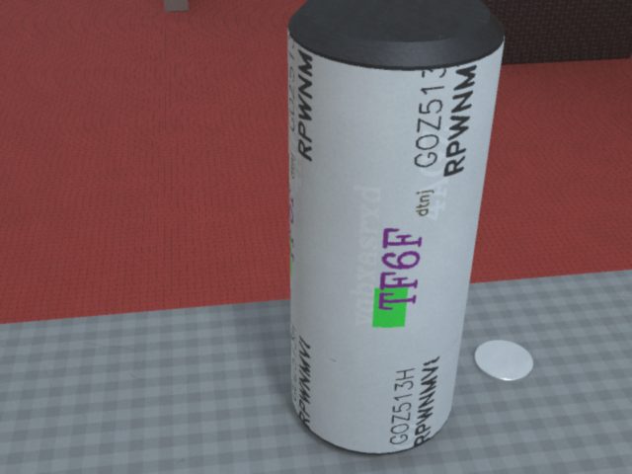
Find the depth of the can at (x=384, y=209). (Unit: centimeters) 20.0 centimeters
which is deeper the spot at (x=494, y=196) or the coin at (x=504, y=361) the spot at (x=494, y=196)
Which one is farther, camera-wise: the spot at (x=466, y=377) or the spot at (x=478, y=148)? the spot at (x=466, y=377)
What's the camera depth reading for the spot at (x=402, y=157)? (Unit: centimeters) 19.1 centimeters
Would you say the spot at (x=380, y=188) lies more than 8 centimeters from where the camera is? Reply YES or NO. YES
Is the spot at (x=334, y=471) less than 10 centimeters out from the lens? Reply YES or NO. NO
What is the Euclidean distance between the can at (x=384, y=209) and the spot at (x=334, y=471)? (Unit: centimeters) 9.3 centimeters
